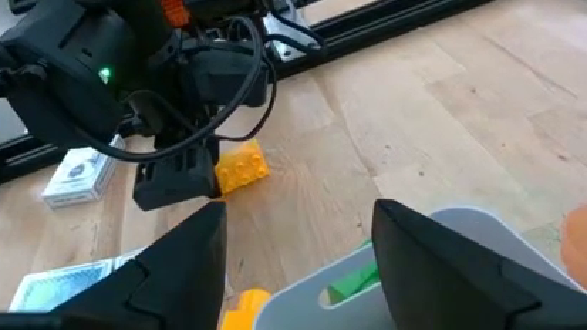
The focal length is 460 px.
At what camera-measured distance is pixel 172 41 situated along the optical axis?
31.8 centimetres

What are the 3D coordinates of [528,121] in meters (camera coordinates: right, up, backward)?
(0.195, 0.037, -0.399)

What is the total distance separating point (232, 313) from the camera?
29.6cm

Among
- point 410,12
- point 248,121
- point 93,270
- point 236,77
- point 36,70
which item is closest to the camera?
point 36,70

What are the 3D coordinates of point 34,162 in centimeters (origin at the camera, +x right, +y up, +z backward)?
(-32.6, 0.2, -54.9)

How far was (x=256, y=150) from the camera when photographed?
0.439m

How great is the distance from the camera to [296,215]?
388mm

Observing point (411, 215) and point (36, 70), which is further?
point (36, 70)

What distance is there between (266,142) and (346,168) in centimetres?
9.9

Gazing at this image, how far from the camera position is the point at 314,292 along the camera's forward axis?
0.247m

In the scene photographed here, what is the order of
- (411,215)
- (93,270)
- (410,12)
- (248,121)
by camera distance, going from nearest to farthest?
(411,215) → (93,270) → (248,121) → (410,12)

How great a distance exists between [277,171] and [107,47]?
0.221 meters

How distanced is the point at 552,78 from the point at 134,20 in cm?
36.8

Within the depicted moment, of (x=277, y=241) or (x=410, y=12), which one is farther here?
(x=410, y=12)

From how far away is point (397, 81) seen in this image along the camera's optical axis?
494 millimetres

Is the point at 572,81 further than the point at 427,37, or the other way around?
the point at 427,37

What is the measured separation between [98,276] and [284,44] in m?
0.342

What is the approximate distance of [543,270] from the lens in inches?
8.68

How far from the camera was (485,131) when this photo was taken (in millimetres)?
404

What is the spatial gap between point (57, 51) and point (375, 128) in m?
0.299

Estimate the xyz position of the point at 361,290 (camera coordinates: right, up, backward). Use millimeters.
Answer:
(37, -70, -264)

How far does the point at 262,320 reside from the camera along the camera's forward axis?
23.3 centimetres

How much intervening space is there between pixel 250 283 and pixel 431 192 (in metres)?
0.156
